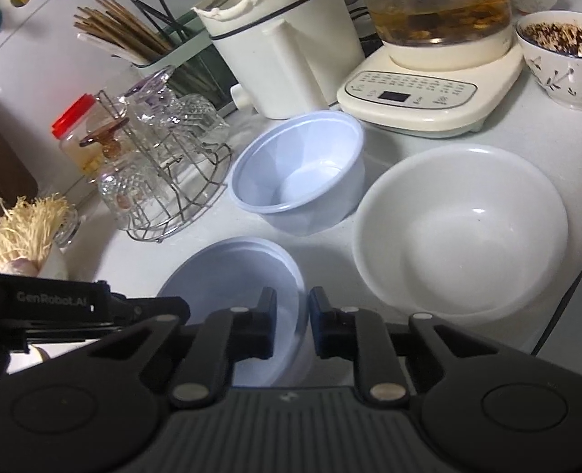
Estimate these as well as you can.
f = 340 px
**How far are the point at (x=172, y=132) and the white cooker near (x=281, y=52) from each other? Roughly is fine.**
Approximately 14 centimeters.

**How far away does the point at (x=387, y=80) sit from the point where this was shot? Roughly is fine.**
Approximately 29 centimeters.

**Which of the white cooker near (x=281, y=52) or the point at (x=226, y=317) is the shorter distance from the camera?**
The point at (x=226, y=317).

